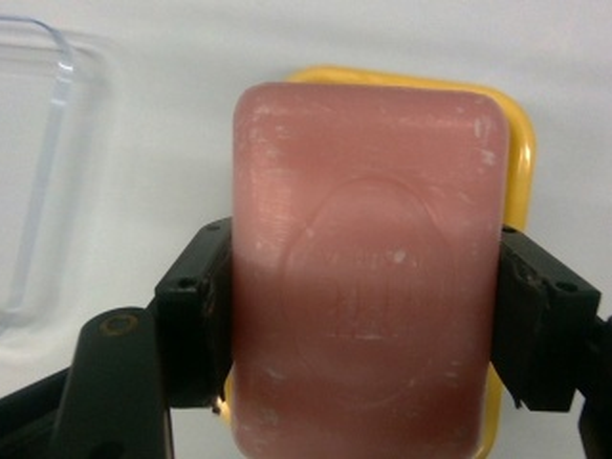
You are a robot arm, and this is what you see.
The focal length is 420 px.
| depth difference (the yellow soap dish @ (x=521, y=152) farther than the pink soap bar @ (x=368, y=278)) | 7cm |
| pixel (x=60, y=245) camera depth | 19cm |
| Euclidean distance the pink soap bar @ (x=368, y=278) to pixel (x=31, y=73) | 21cm |
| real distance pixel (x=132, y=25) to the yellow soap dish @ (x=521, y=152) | 18cm |
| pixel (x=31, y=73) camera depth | 20cm |
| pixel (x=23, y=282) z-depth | 19cm |
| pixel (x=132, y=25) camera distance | 19cm |
